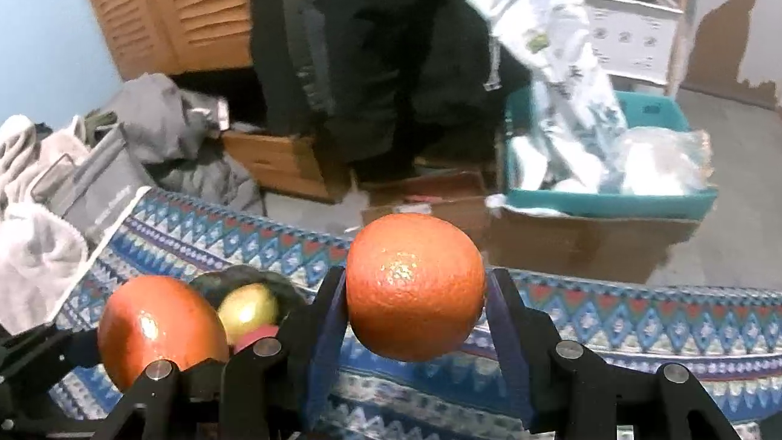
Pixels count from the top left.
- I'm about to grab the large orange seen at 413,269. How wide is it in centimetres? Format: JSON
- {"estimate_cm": 3.9}
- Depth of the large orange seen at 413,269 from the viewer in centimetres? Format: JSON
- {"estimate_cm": 9.7}
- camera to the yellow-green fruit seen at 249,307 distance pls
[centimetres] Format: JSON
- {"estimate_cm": 33.4}
